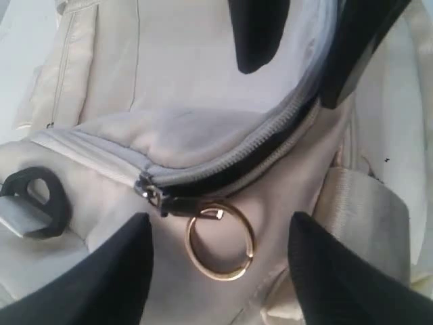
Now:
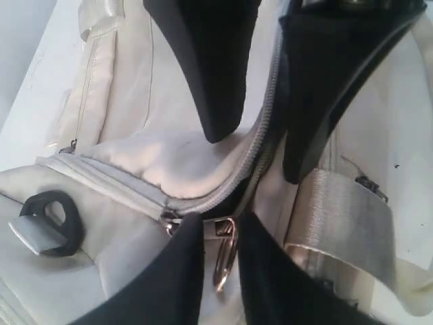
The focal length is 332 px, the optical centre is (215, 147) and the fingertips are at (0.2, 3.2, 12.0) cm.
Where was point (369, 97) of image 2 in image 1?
[368, 86]
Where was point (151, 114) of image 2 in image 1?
[137, 98]
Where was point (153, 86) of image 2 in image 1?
[140, 67]
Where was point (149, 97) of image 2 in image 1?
[134, 79]
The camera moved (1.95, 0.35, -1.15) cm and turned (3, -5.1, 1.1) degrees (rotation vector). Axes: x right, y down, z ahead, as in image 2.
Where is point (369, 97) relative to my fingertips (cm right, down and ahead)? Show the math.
Match in image 1: (368, 86)
Lens distortion: small
Corrected for the turn = (368, 86) rotated by (-3, 5.1, -1.1) degrees = (403, 98)
Parallax in x = 403 - 369 = 34 px
Pixels from centre = 403 - 215 = 188 px
Depth = (focal length * move right - pixels from centre * move ahead) / parallax = (332 * 1.95 - 188 * (-1.15)) / 34 = (647.4 - (-216.2)) / 34 = 863.6 / 34 = 25.4 cm
Right of the camera ~ 11.6 cm
Down from the camera ~ -3.8 cm
Offset = (right, down, depth) - fingertips = (11.6, -3.8, 25.4) - (0.2, 3.2, 12.0) = (11.4, -7.0, 13.4) cm
Between the fingers? no
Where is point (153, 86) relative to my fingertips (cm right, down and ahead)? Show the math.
Match in image 1: (140, 67)
Lens distortion: small
Corrected for the turn = (140, 67) rotated by (-3, 5.1, -1.1) degrees = (170, 87)
Parallax in x = 170 - 153 = 17 px
Pixels from centre = 170 - 215 = -45 px
Depth = (focal length * move right - pixels from centre * move ahead) / parallax = (332 * 1.95 - (-45) * (-1.15)) / 17 = (647.4 - 51.75) / 17 = 595.65 / 17 = 35.0 cm
Right of the camera = (x - centre x) * depth / focal length = (153 - 215) * 35.0 / 332 = -6.5 cm
Down from the camera = (y - centre y) * depth / focal length = (86 - 147) * 35.0 / 332 = -6.4 cm
Offset = (right, down, depth) - fingertips = (-6.5, -6.4, 35.0) - (0.2, 3.2, 12.0) = (-6.7, -9.6, 23.0) cm
Between the fingers? no
